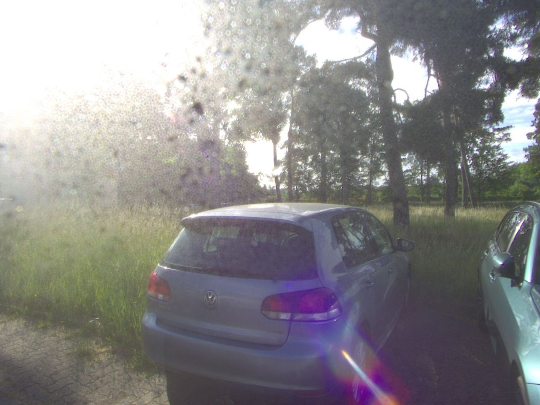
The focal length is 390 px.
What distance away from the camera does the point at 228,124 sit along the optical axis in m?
24.1

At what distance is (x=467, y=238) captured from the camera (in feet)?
37.2

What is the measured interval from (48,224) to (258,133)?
52.1ft

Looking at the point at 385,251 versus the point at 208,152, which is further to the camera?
the point at 208,152

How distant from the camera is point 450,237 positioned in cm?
1129

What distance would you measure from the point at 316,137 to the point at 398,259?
52.4 m

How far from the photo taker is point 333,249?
111 inches

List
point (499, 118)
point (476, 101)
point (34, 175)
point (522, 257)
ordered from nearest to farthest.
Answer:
point (522, 257) → point (476, 101) → point (499, 118) → point (34, 175)

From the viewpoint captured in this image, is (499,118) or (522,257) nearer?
(522,257)

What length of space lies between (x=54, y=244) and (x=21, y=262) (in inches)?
20.5

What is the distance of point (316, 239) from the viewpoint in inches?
108

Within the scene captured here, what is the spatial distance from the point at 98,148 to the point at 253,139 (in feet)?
38.8

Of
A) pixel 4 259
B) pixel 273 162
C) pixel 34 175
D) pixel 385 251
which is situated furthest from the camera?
pixel 34 175

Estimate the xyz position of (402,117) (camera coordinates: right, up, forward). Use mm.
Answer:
(3515, 2202, 10822)

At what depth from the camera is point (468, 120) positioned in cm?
841

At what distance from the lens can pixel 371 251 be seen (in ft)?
11.8

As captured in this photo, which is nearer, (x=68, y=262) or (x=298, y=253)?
(x=298, y=253)

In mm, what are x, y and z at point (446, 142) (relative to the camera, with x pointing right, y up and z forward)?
(3160, 1033, 7301)

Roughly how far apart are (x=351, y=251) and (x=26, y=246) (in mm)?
4881

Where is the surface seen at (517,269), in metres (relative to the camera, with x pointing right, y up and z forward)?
(1.75, -0.45, 2.92)

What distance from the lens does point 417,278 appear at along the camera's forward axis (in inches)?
226

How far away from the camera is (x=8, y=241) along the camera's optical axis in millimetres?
6233

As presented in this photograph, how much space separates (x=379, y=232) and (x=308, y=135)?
1995 inches
